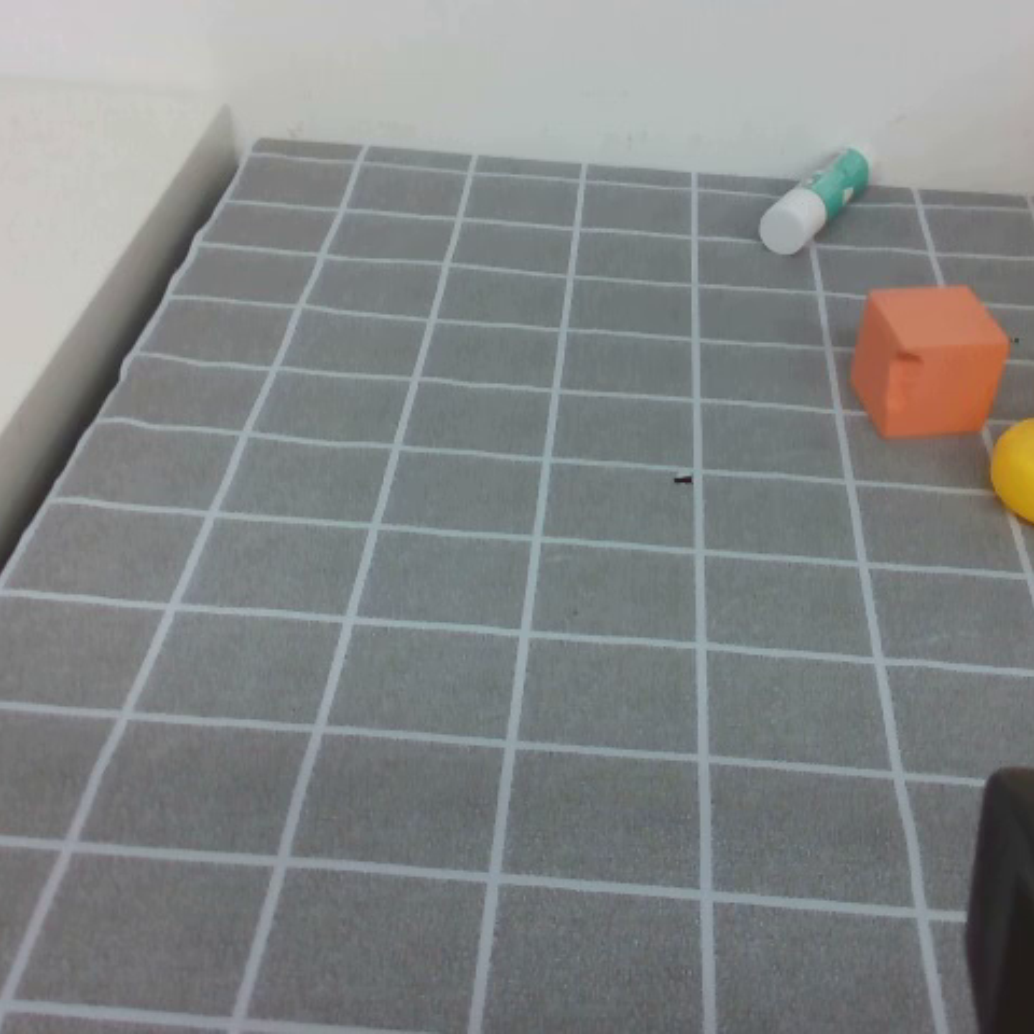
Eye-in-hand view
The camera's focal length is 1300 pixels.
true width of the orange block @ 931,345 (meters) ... 0.050
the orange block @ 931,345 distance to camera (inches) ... 16.6
